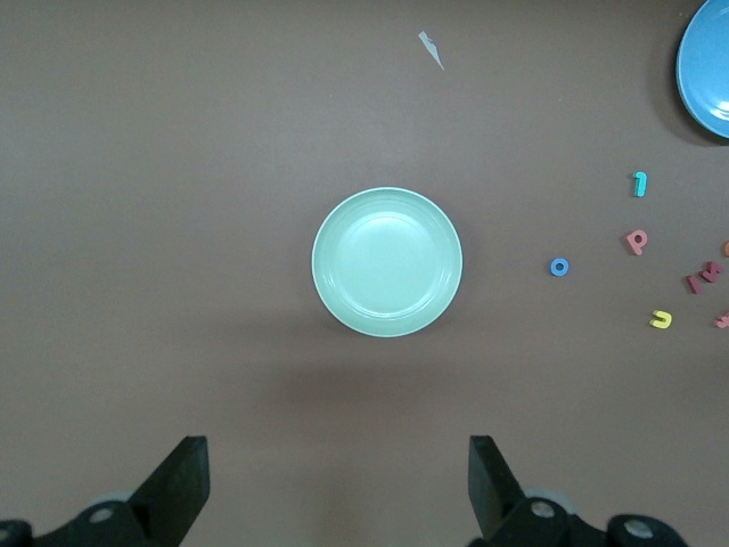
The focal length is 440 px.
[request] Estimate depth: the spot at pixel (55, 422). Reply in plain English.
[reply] I'd say 62.5 cm.
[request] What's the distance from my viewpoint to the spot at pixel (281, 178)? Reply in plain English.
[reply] Looks like 58.5 cm.
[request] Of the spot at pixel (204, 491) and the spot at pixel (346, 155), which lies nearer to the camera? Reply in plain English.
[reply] The spot at pixel (204, 491) is nearer the lens.
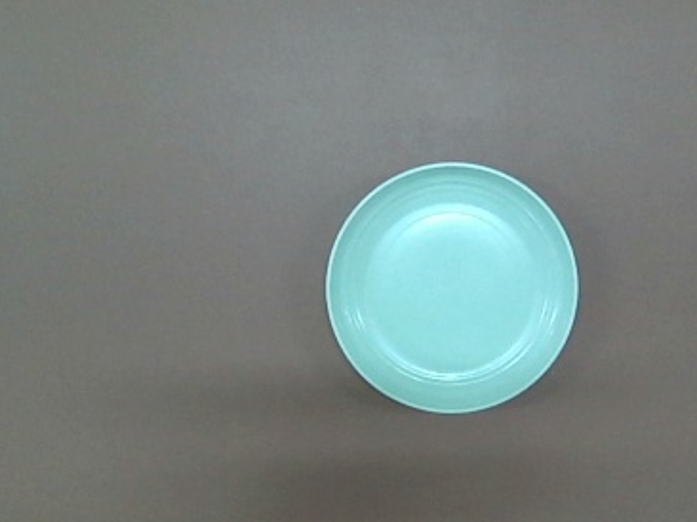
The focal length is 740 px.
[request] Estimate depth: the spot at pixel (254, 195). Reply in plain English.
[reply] I'd say 60.5 cm.
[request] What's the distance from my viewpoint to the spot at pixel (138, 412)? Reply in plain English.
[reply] Looks like 62.4 cm.
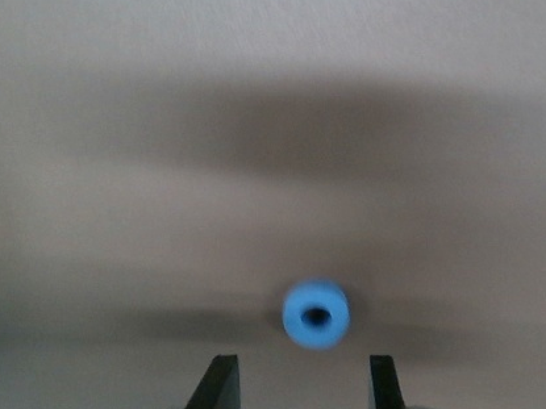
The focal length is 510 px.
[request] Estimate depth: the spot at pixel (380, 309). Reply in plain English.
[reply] I'd say 19.4 cm.
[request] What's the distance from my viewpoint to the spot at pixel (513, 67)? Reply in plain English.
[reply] Looks like 16.2 cm.
